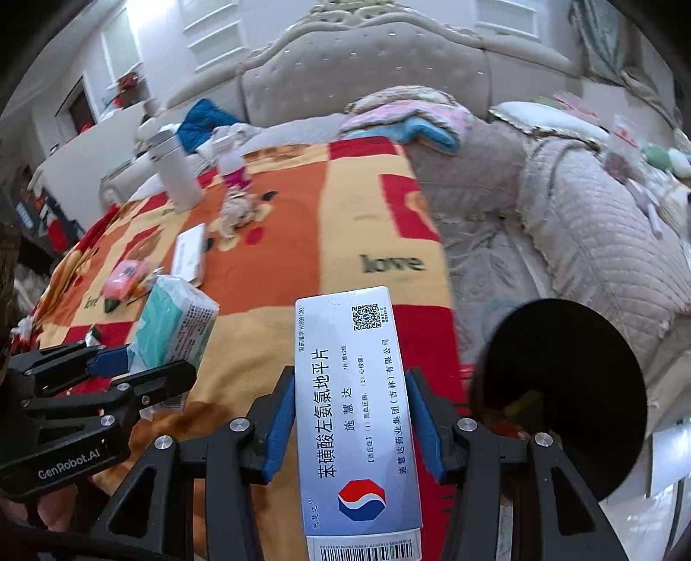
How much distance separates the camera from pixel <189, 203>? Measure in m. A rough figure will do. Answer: Looks like 0.41 m.
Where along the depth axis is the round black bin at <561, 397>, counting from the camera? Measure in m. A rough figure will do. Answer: Depth: 0.25 m.
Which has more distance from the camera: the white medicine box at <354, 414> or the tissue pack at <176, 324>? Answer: Looks like the tissue pack.
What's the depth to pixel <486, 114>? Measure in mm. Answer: Estimated at 1116 mm.
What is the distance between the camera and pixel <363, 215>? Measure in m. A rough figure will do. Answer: About 0.29 m from the camera.
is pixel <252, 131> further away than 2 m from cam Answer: Nope.
